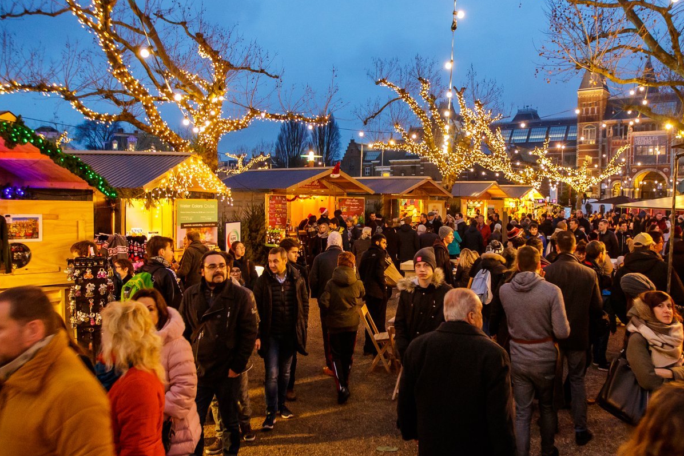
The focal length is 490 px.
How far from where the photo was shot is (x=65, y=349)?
2.11 meters

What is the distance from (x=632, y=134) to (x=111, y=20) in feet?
141

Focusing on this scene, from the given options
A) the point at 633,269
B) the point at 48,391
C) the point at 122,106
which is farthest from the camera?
the point at 122,106

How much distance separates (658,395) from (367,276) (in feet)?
17.0

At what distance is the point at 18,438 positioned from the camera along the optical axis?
6.49ft

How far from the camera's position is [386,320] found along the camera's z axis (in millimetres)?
7646

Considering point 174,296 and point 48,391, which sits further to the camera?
point 174,296

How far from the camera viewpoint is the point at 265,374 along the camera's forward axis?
5523 millimetres

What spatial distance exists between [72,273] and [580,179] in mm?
34456

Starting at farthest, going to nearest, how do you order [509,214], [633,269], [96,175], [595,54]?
[509,214] > [595,54] > [96,175] > [633,269]

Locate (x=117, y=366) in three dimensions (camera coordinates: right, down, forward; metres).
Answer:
(-1.01, 0.63, 2.51)

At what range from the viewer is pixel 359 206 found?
22569 mm

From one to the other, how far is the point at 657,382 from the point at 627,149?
156 feet

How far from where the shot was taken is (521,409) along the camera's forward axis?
12.6 feet

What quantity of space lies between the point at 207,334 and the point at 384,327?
3516 mm

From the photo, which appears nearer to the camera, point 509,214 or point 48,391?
point 48,391

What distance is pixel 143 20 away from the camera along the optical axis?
14.4 metres

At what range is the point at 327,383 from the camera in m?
6.34

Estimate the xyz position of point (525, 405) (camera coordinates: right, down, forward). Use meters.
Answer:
(1.50, 1.43, 3.83)

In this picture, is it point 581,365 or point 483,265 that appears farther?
point 483,265

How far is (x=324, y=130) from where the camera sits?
49.8m

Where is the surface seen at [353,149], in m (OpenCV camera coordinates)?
(1.65, -8.83, 54.99)

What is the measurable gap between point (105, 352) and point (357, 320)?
3.23 m
